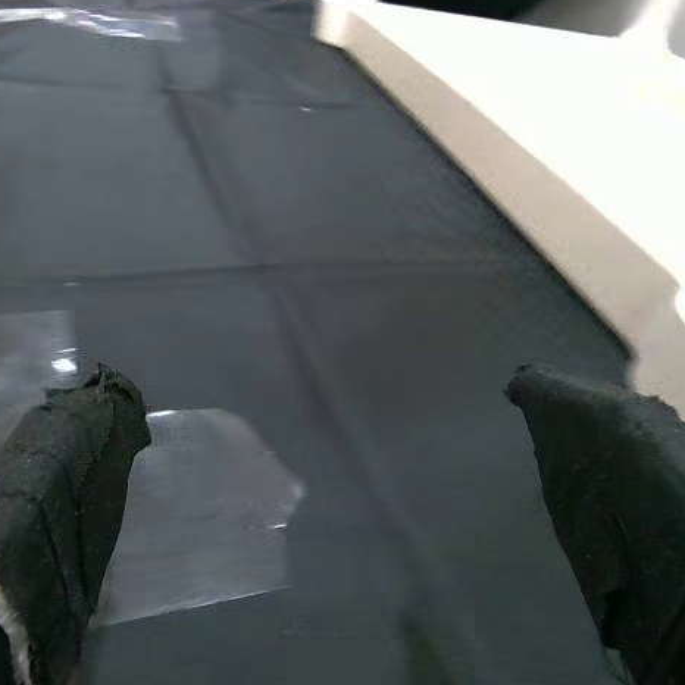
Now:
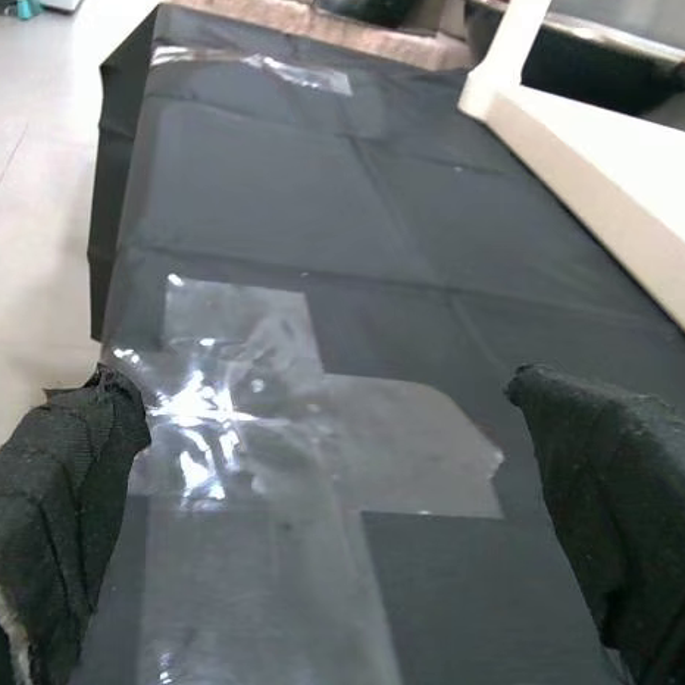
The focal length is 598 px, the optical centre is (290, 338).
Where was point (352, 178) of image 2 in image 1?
[161, 145]
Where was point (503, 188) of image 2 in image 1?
[354, 126]
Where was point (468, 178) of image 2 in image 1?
[311, 120]
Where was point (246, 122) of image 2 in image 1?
[32, 95]
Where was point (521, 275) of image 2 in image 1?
[360, 232]
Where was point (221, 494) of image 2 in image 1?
out of view
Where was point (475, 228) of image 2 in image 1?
[311, 181]
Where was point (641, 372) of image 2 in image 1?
[496, 329]
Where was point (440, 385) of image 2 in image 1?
[231, 405]
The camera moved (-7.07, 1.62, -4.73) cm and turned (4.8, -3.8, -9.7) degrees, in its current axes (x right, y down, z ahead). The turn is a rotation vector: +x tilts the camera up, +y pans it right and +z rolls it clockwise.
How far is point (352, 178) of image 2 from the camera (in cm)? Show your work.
Same point in image 1: (161, 145)
Lens distortion: small
Without the rotation = (161, 145) rotated by (-4.8, 3.8, 9.7) degrees = (233, 186)
Shift in x = 233 - 352 = -119 px
Pixels from centre = 233 - 290 = -57 px
Depth = (focal length * move right - pixels from centre * move ahead) / shift = (598 * (-7.07) - (-57) * (-4.73)) / (-119) = (-4227.86 - 269.61) / (-119) = -4497.47 / (-119) = 37.8 cm
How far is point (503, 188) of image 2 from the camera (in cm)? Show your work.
Same point in image 1: (354, 126)
Lens distortion: small
Without the rotation = (354, 126) rotated by (-4.8, 3.8, 9.7) degrees = (422, 195)
Shift in x = 422 - 503 = -81 px
Pixels from centre = 422 - 290 = 132 px
Depth = (focal length * move right - pixels from centre * move ahead) / shift = (598 * (-7.07) - 132 * (-4.73)) / (-81) = (-4227.86 - (-624.36)) / (-81) = -3603.5 / (-81) = 44.5 cm
